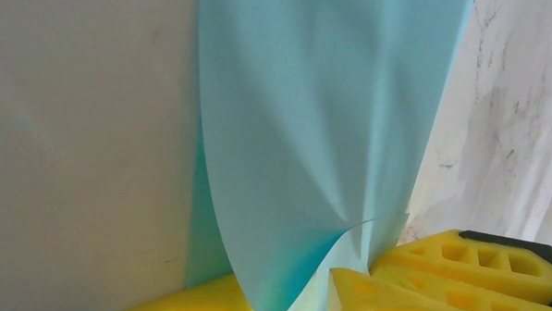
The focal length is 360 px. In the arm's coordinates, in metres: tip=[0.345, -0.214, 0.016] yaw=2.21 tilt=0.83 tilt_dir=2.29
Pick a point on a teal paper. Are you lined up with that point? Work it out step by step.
Teal paper: pixel (327, 49)
Spot straight below the gripper: (284, 276)
Error right in the picture ~ 0.014 m
Error up in the picture ~ 0.058 m
Picture right, in the arm's axes = (cos(yaw), sin(yaw)) = (cos(2.21), sin(2.21)) = (-0.597, 0.803)
Picture up, in the arm's axes = (-sin(yaw), cos(yaw)) = (-0.803, -0.597)
Move = error right * picture right + error up * picture up = 0.014 * (-0.597, 0.803) + 0.058 * (-0.803, -0.597) = (-0.055, -0.023) m
New position = tip + move = (0.345, -0.214) + (-0.055, -0.023) = (0.290, -0.237) m
Distance to move = sqrt((-0.055)**2 + (-0.023)**2) = 0.060 m
Lined up (within 0.02 m)? 0.060 >= 0.02, so no
